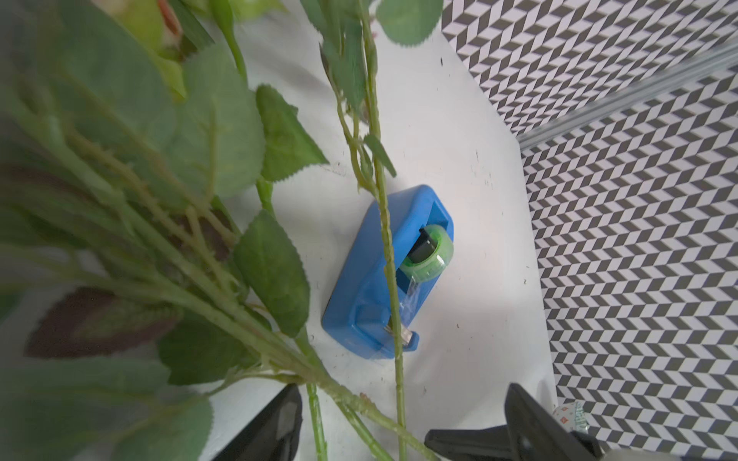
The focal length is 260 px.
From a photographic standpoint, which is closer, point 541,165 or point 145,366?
point 145,366

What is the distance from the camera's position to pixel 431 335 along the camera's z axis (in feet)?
0.826

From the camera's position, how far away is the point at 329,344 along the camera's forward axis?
0.162 meters

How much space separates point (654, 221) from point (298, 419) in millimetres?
759

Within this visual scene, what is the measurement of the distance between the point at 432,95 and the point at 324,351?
334 millimetres

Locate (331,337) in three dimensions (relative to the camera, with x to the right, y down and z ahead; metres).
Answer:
(-0.030, 0.060, 0.163)

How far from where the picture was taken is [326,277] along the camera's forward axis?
0.171 m

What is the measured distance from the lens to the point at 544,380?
1.784 ft

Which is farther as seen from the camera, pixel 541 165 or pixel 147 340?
pixel 541 165

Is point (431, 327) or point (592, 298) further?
point (592, 298)

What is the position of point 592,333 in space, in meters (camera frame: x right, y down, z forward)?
(0.486, 0.206, 0.587)

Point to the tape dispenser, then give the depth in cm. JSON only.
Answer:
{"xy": [372, 287], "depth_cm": 14.9}

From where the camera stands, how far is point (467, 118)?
44.7cm

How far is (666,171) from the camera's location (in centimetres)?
53.7

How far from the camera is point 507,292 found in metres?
0.438

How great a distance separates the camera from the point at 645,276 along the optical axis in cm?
53.7

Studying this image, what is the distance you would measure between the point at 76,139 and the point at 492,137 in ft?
1.945

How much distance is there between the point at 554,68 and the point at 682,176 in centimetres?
33.7
